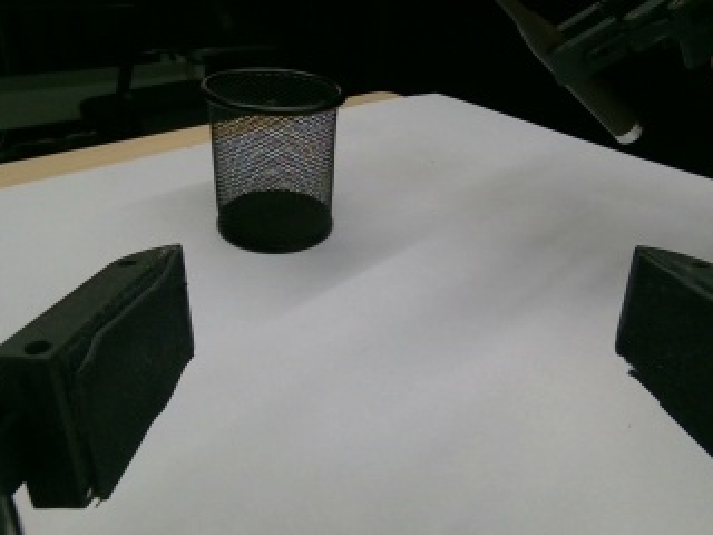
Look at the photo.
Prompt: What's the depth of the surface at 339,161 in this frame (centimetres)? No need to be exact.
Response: Estimated at 47 centimetres.

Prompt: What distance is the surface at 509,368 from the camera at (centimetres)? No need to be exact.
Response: Approximately 26 centimetres.

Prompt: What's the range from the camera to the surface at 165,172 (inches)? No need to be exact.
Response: The surface at 165,172 sits about 16 inches away.

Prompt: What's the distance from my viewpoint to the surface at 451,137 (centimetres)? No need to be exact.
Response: 55 centimetres or so.

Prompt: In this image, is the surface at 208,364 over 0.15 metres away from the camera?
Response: yes

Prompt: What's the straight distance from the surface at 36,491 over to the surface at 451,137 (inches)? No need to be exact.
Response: Roughly 21 inches.

